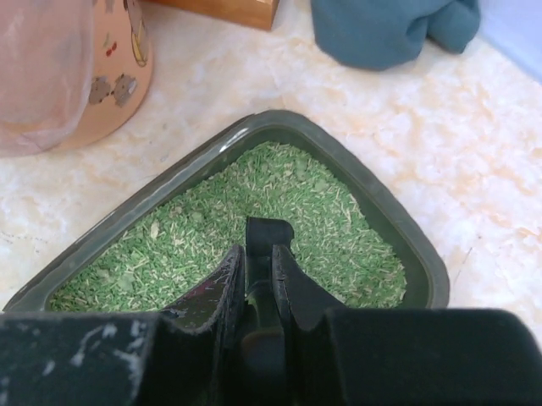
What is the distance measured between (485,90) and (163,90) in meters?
0.395

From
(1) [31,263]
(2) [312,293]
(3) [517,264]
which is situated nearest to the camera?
(2) [312,293]

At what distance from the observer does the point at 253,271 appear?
14.4 centimetres

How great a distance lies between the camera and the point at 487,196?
383mm

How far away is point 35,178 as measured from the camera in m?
0.358

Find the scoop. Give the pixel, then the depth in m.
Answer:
[266,229], 0.180 m

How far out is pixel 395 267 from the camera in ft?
1.093

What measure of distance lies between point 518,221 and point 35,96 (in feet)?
1.563

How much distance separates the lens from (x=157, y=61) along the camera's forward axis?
0.393 metres

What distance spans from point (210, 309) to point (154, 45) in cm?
40.6

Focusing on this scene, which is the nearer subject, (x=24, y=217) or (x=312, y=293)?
(x=312, y=293)

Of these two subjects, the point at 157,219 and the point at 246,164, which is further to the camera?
the point at 246,164

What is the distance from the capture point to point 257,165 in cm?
35.8

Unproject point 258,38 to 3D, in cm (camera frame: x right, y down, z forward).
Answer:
(-1.5, -20.6, 40.7)

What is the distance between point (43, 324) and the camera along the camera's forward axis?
34mm

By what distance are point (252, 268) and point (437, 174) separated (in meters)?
0.319

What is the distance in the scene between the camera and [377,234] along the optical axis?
345 mm

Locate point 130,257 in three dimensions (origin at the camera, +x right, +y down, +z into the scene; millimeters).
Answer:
(-132, 49, 312)
